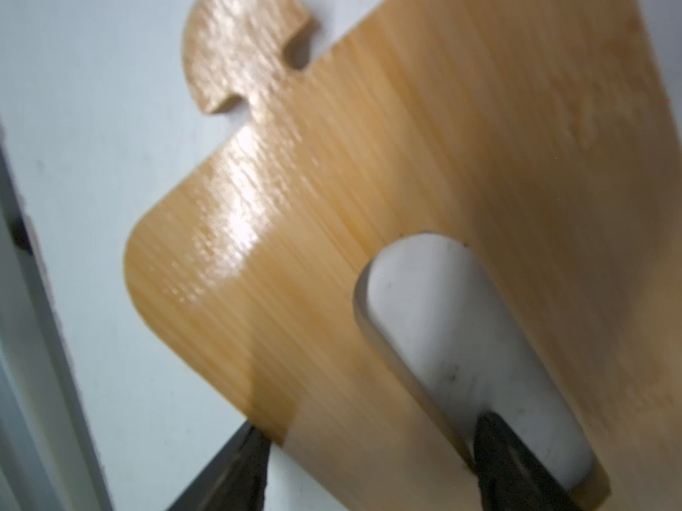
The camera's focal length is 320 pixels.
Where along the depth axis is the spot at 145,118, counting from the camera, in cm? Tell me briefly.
It's 6.7 centimeters away.
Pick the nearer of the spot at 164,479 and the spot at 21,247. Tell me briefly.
The closer one is the spot at 21,247.
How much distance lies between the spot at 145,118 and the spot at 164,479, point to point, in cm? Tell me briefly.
The distance is about 10.6 centimeters.
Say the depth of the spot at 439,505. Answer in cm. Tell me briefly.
About 9.7 centimeters.
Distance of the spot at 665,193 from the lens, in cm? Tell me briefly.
5.8 centimeters, roughly.
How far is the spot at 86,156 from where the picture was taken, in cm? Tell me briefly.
7.1 centimeters.
